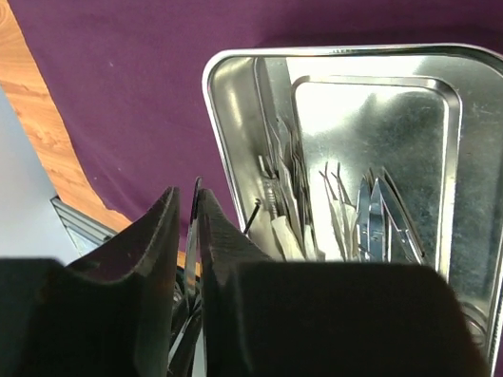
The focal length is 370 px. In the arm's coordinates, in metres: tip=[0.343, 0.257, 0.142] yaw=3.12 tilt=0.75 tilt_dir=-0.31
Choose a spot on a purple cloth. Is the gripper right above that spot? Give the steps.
Purple cloth: pixel (124, 9)
Where the gripper would land: (328, 87)
Gap right in the picture ≈ -0.183 m
Gap up in the picture ≈ 0.009 m
Picture right, in the arm's axes = (cos(yaw), sin(yaw)) = (cos(3.12), sin(3.12)) = (-1.000, 0.022)
Picture up, in the arm's axes = (-sin(yaw), cos(yaw)) = (-0.022, -1.000)
Move = gap right × picture right + gap up × picture up = -0.183 × (-1.000, 0.022) + 0.009 × (-0.022, -1.000) = (0.183, -0.013) m
Target = tip + move = (0.343, 0.257) + (0.183, -0.013) = (0.526, 0.244) m
Distance to move = √(0.183² + (-0.013)²) = 0.183 m
Lined up (within 0.02 m)? 0.183 ≥ 0.02, so no
